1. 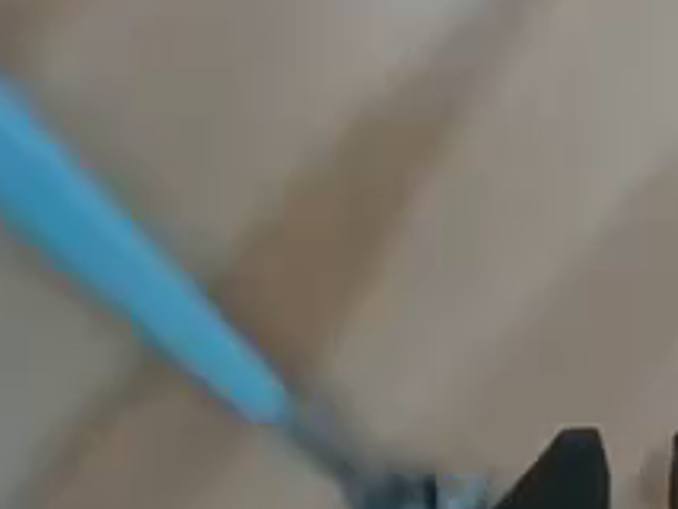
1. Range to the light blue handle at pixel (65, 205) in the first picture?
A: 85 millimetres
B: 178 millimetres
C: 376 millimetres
B
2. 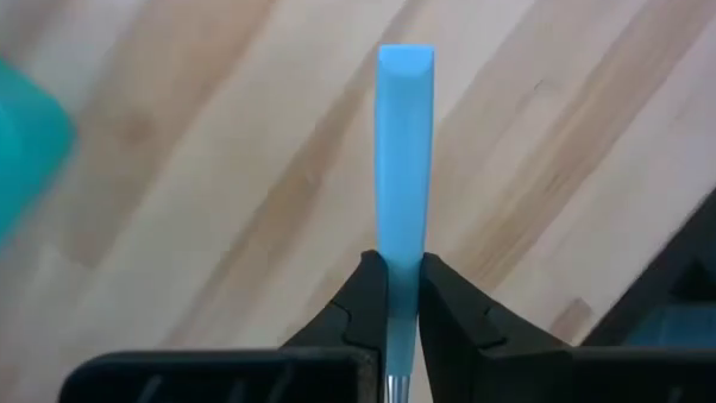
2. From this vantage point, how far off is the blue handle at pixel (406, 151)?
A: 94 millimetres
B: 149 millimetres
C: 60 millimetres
A
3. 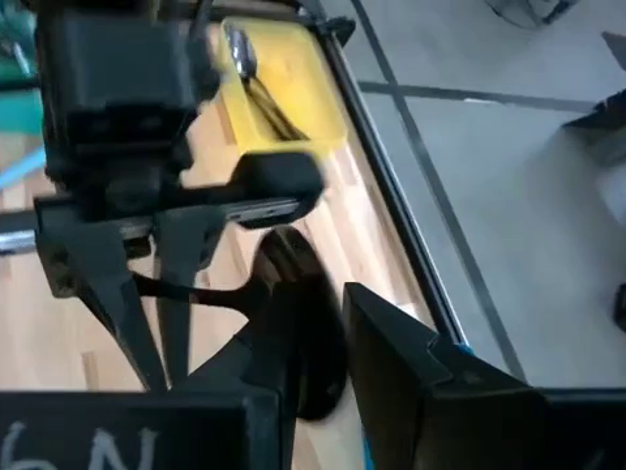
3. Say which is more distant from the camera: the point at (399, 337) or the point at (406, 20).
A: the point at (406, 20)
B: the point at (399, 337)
A
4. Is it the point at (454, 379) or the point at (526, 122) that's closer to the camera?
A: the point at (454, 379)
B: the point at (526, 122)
A
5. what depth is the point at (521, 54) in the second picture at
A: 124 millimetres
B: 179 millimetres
B
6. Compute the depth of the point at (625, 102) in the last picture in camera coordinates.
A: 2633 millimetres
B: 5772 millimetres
A
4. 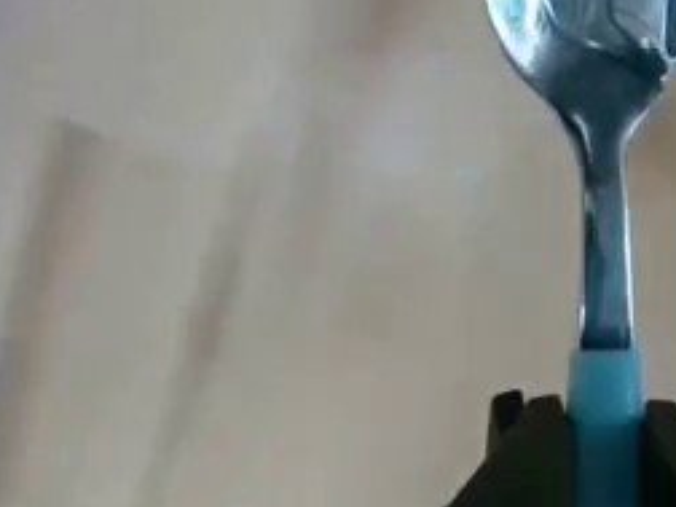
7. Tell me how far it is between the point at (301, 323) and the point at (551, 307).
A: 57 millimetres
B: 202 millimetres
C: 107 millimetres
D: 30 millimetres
A
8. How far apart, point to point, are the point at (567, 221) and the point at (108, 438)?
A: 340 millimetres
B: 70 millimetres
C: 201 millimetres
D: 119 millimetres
D
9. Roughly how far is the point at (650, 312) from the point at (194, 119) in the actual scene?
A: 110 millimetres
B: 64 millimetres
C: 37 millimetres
A
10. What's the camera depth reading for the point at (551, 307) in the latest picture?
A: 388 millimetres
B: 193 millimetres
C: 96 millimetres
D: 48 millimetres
B
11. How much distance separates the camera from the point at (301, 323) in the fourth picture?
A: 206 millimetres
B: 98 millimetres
A
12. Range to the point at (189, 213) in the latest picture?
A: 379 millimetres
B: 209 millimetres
B
